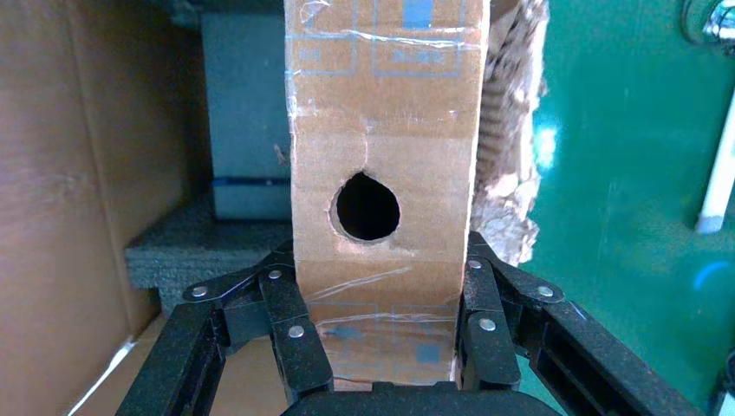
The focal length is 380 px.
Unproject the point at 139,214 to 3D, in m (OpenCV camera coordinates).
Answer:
(-0.226, 0.002, 0.368)

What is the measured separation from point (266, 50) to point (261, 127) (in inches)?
3.05

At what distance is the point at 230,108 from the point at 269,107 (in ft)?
0.132

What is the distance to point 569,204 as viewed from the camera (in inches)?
42.82

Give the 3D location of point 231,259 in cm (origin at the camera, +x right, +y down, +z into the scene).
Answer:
(-12.8, 4.4, 35.1)

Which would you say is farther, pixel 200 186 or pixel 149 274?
pixel 200 186

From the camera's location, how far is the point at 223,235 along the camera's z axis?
1.255 feet

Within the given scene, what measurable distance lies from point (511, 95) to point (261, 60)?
0.925 ft

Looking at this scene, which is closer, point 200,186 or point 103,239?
point 103,239

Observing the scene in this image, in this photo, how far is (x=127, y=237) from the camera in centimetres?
35.1

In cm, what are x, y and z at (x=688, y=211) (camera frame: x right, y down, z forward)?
(95.1, -0.1, 111.7)

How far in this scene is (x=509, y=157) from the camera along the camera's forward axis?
19.4 centimetres

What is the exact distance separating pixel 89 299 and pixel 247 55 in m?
0.263

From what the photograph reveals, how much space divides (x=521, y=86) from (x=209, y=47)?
1.051 ft

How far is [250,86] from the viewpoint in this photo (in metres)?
0.389

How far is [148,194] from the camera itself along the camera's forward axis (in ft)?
1.252

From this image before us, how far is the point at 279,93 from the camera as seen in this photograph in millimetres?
394

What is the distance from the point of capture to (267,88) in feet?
1.284

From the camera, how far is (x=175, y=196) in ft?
1.416

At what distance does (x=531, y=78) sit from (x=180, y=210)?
396mm
